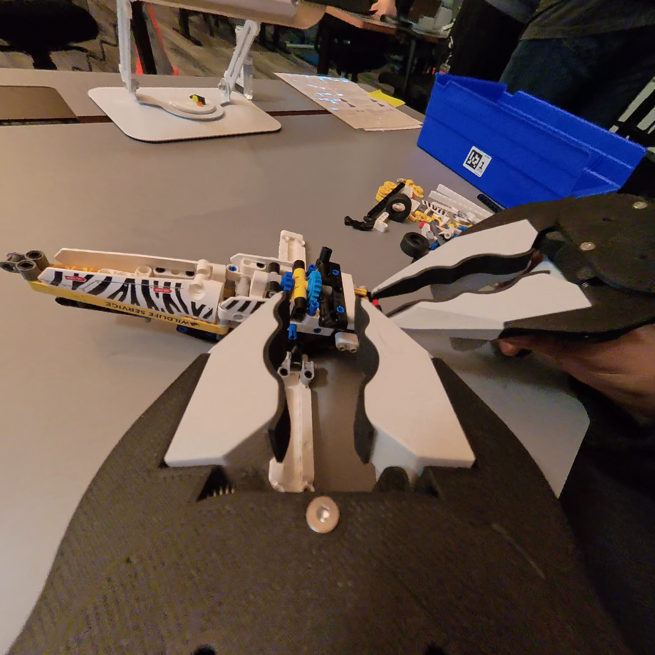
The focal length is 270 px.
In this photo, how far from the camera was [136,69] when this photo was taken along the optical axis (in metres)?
2.185

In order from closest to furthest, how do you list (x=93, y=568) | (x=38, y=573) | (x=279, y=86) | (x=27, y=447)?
(x=93, y=568) < (x=38, y=573) < (x=27, y=447) < (x=279, y=86)

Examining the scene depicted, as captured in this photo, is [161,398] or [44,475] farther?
[44,475]

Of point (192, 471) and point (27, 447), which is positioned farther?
point (27, 447)

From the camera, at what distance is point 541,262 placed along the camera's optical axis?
6.75 inches

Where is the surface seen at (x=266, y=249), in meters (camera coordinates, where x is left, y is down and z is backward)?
(0.058, -0.075, -0.264)

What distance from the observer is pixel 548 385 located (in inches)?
9.27

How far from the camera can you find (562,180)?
14.25 inches

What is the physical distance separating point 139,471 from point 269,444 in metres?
0.028

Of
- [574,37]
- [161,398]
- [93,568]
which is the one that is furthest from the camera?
[574,37]

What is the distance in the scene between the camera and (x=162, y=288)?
0.148 m

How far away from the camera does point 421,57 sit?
2160mm

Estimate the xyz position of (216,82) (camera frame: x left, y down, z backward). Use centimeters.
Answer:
(20.6, -45.4, -50.9)

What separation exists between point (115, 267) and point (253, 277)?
0.254ft

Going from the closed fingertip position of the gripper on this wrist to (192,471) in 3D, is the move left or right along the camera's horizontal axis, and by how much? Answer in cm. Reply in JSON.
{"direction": "left", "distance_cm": 3.0}

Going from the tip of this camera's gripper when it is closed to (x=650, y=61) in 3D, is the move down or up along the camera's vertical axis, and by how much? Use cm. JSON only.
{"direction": "up", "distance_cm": 72.3}

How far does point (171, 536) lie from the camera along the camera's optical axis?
0.047 metres

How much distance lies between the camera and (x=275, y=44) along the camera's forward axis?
145.22 inches

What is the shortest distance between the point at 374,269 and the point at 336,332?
133mm

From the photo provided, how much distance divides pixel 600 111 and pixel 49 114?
4.712ft

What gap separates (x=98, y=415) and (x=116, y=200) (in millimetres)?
214

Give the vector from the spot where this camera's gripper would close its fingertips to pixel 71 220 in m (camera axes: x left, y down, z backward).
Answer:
(0.218, -0.077, -0.082)

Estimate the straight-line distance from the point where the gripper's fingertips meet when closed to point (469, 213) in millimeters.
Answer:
328

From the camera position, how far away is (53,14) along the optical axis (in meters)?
1.237

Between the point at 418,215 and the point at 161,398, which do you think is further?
the point at 418,215

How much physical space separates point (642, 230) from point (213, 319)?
0.770 ft

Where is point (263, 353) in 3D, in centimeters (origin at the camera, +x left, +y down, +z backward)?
(2.2, 0.9, -9.5)
